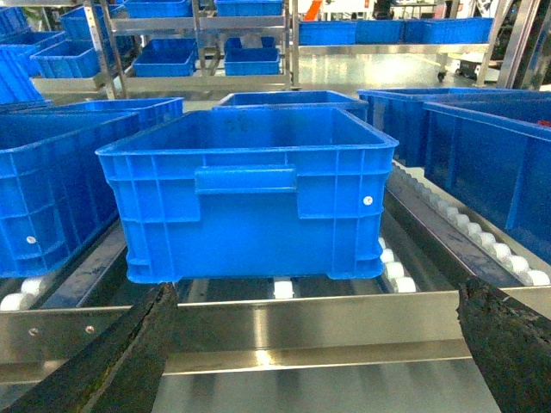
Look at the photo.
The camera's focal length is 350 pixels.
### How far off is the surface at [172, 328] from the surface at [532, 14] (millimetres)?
1278 millimetres

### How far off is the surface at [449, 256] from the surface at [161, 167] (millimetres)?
366 millimetres

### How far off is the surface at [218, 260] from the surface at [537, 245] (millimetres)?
425 millimetres

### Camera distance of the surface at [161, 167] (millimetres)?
355 millimetres

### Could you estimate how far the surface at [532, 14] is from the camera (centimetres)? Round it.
96 centimetres

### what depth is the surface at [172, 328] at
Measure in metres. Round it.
0.10 metres

